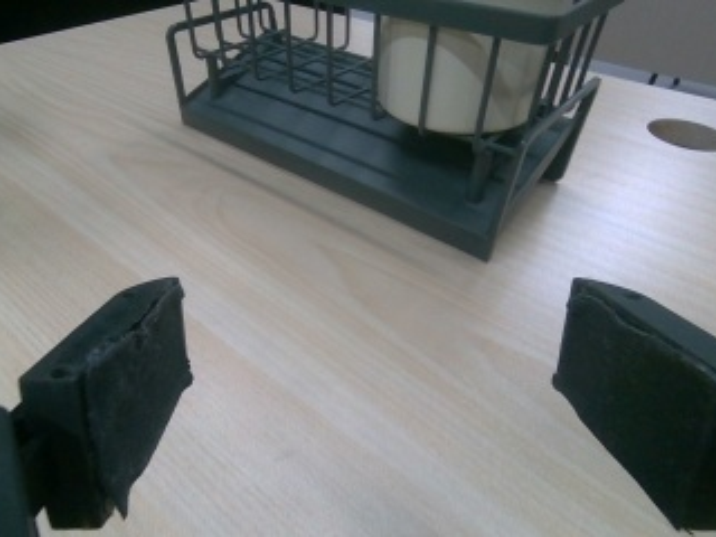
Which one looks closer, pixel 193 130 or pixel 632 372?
pixel 632 372

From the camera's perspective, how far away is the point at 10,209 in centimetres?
24.6

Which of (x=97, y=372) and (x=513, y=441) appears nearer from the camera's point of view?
(x=97, y=372)

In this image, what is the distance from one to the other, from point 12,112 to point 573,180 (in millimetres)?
382

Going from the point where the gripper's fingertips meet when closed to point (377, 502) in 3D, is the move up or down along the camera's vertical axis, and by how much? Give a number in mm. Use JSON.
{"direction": "down", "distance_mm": 63}

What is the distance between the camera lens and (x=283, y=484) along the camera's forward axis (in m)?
0.15

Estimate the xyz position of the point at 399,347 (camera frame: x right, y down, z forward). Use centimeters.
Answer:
(1.6, 3.1, 18.9)

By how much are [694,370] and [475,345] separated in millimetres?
123

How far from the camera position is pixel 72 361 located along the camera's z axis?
0.06m

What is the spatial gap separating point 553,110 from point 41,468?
224 millimetres

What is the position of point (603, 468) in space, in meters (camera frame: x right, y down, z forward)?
(0.077, 0.063, 0.157)

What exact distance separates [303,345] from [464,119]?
11.9 cm

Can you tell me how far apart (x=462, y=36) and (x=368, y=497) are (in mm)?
171

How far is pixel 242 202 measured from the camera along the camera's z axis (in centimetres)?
25.9

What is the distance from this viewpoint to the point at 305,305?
20.4cm

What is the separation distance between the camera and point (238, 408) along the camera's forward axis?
0.541 feet

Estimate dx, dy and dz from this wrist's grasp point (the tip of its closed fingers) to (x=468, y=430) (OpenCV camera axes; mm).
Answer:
(35, 48, 51)

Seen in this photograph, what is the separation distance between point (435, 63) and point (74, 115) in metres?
0.27

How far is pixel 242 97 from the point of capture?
0.31m

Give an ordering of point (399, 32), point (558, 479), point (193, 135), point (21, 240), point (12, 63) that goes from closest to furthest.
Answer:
1. point (558, 479)
2. point (399, 32)
3. point (21, 240)
4. point (193, 135)
5. point (12, 63)

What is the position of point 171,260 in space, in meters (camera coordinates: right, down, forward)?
(-0.087, -0.004, 0.221)

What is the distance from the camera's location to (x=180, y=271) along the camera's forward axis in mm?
215

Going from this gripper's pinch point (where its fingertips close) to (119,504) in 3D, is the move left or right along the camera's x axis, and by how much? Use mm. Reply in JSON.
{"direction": "left", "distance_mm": 36}

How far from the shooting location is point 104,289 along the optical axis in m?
0.20

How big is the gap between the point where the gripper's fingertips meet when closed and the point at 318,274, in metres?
0.11

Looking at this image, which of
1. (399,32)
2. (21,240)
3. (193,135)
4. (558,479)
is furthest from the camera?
(193,135)

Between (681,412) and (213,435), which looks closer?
(681,412)
